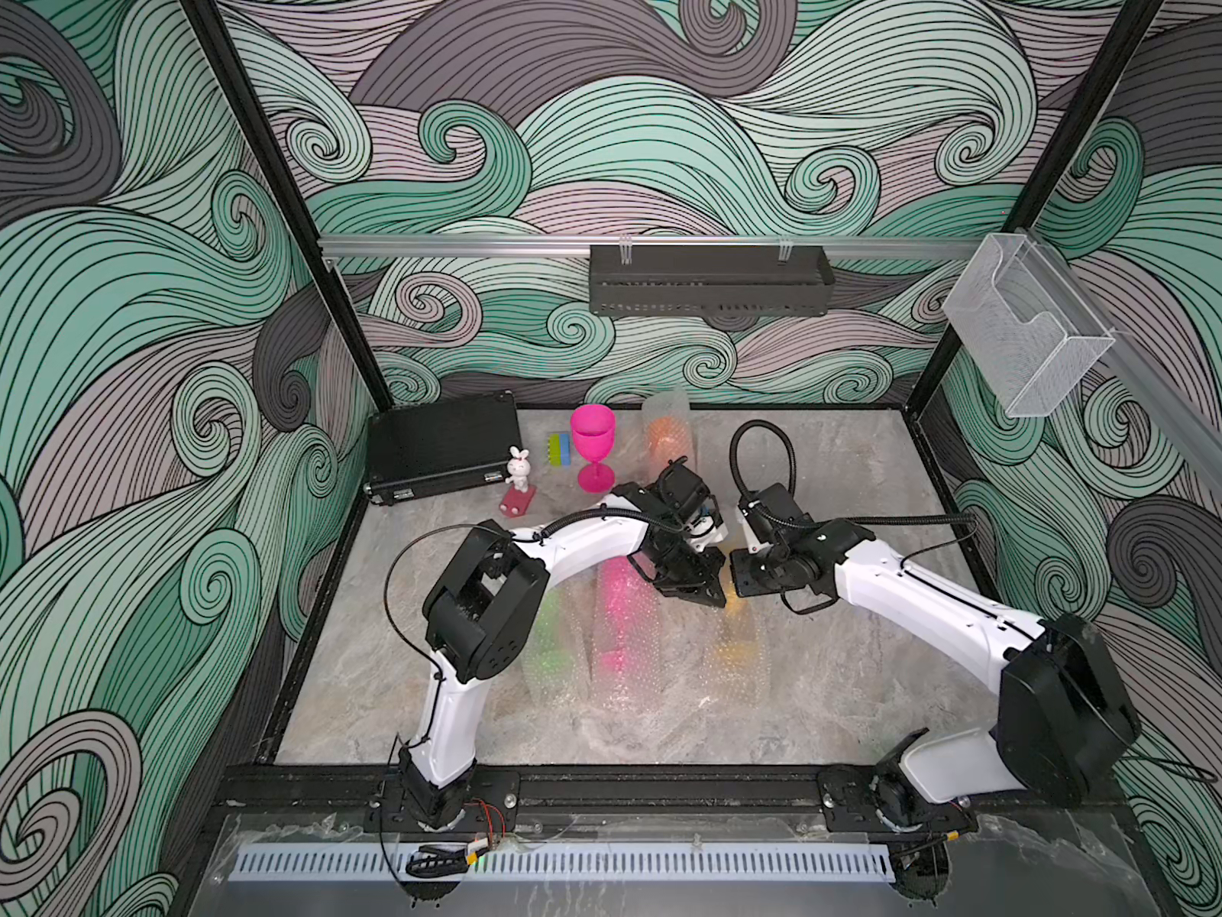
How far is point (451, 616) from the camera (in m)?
0.528
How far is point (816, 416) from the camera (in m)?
1.232
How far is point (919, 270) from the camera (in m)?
1.028
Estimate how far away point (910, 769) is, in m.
0.627
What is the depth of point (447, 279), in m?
1.047
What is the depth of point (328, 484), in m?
1.047
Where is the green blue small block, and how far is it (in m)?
(557, 447), 1.145 m
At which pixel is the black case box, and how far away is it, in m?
(471, 440), 1.177 m
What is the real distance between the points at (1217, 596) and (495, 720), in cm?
92.7
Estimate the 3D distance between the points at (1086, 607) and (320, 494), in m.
1.269
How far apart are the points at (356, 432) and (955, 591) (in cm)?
108.9
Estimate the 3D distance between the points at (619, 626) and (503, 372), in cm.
65.3
